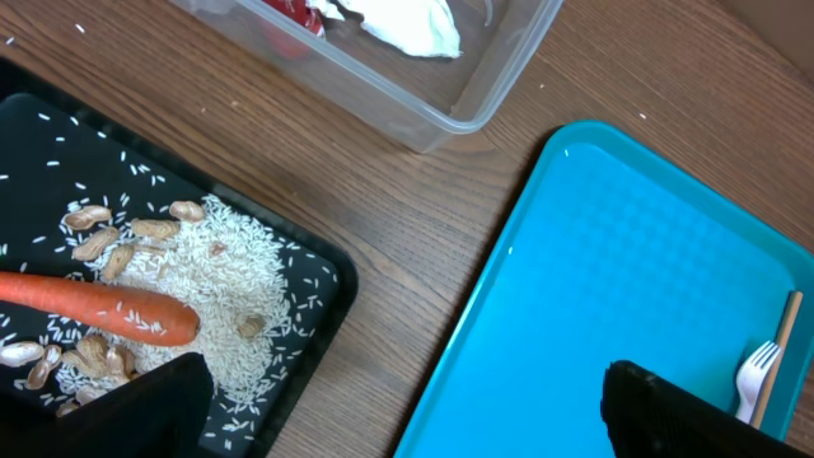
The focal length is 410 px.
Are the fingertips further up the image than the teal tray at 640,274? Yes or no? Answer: no
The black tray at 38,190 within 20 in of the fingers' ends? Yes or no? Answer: yes
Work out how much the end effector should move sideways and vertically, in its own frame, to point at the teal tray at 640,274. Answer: right 7.8 in, down 4.6 in
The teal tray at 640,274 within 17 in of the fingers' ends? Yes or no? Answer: yes
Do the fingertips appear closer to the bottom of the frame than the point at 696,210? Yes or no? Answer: yes
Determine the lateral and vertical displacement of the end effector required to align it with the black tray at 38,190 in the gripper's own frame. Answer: left 9.5 in, down 0.8 in
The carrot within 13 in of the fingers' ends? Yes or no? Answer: yes
